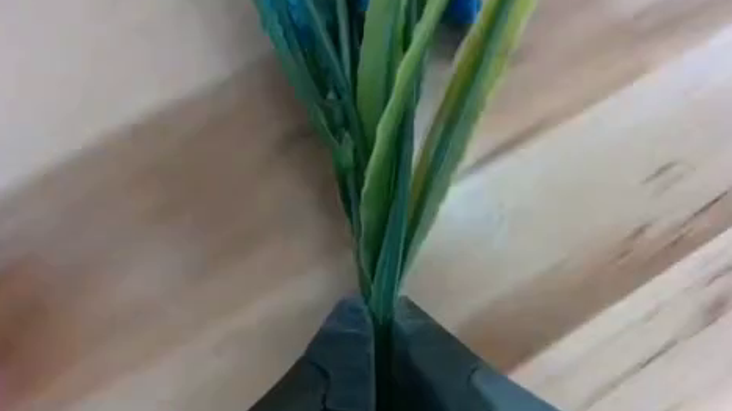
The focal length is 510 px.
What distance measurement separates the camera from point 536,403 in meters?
0.063

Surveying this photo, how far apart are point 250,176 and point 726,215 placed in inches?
4.54

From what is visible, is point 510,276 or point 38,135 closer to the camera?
point 38,135

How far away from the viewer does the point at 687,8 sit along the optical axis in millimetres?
130

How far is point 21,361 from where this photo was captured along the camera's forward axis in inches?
3.53

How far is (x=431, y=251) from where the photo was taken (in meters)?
0.110

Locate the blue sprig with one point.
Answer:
(372, 91)

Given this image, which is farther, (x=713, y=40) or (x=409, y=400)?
(x=713, y=40)

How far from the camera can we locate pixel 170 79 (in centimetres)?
10.0

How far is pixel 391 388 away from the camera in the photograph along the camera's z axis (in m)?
0.087

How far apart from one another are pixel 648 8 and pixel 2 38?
0.140 m

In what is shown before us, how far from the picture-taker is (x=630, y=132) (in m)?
0.124

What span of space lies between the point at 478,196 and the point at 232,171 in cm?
5.3

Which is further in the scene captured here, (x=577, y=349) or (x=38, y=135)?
(x=577, y=349)

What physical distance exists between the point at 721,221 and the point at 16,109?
15.8 centimetres

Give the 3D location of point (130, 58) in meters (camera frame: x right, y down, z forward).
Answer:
(-0.046, -0.029, 0.098)

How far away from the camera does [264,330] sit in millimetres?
100

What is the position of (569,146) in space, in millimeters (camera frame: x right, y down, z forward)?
(46, -13, 119)
